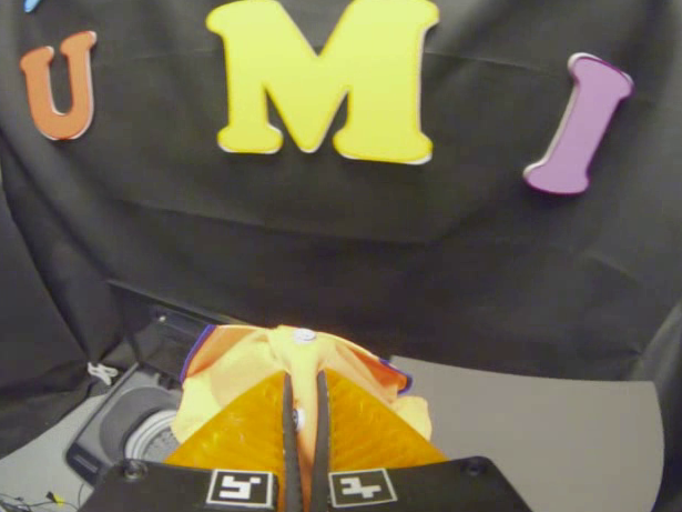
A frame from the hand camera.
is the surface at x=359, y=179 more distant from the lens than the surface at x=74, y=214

No

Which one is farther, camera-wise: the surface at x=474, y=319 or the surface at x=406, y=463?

The surface at x=474, y=319 is more distant.

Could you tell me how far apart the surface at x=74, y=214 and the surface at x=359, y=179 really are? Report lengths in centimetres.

Approximately 76.2 cm.

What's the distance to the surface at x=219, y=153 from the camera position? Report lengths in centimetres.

Close to 58.3 cm.

